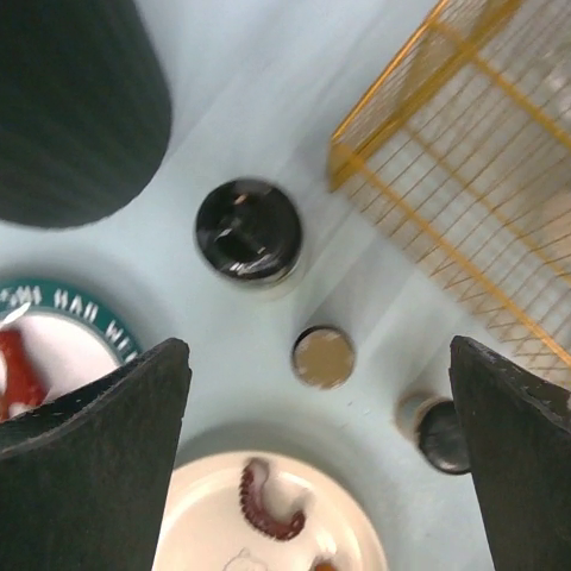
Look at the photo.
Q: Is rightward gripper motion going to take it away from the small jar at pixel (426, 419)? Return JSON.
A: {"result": false}
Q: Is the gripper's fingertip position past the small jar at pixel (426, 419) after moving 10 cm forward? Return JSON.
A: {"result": true}
